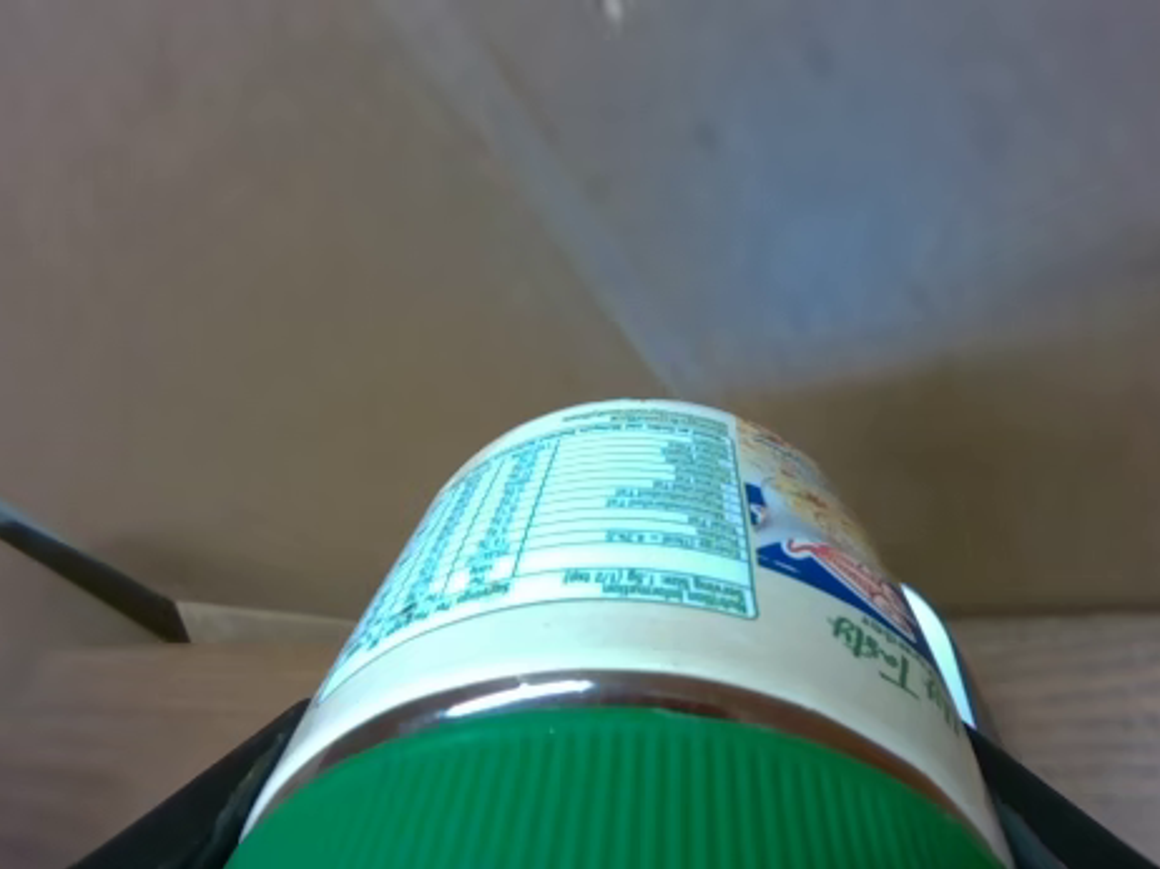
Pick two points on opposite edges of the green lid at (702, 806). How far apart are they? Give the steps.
True span ~ 5.0 cm
Edge pixels: (282, 806), (932, 806)
Apparent span = 932 - 282 = 650 px
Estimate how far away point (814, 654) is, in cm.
6.8
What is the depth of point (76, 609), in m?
0.795
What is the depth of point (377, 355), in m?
0.262
